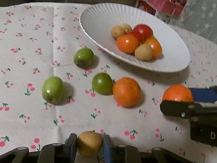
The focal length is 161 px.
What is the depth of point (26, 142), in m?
0.16
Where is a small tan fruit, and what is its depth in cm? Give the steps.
Pixel: (90, 142)
Opposite edges: (90, 131), (90, 156)
Size in pixels = 156 - 131 = 25 px
Physical size ≈ 2.4 cm
Depth = focal length · physical size / size in pixels = 161 · 2.4 / 25 = 15.5 cm
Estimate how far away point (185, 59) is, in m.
0.24
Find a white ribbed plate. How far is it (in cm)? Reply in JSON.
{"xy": [98, 20], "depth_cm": 27.5}
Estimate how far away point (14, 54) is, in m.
0.23
